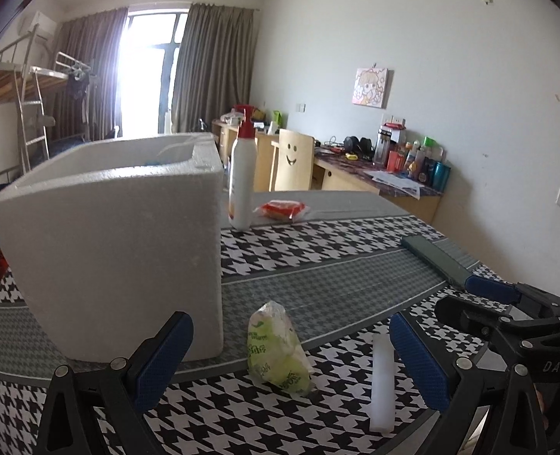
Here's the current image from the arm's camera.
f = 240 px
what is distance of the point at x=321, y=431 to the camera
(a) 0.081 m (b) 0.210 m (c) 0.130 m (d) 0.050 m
(c) 0.130 m
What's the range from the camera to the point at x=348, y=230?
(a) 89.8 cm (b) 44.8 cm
(b) 44.8 cm
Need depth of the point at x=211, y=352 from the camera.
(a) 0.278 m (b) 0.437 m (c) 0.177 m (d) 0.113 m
(c) 0.177 m
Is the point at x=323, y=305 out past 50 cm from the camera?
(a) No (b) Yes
(a) No
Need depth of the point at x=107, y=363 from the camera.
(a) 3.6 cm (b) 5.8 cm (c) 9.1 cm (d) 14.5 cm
(d) 14.5 cm
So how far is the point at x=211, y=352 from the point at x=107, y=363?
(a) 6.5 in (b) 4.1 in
(b) 4.1 in
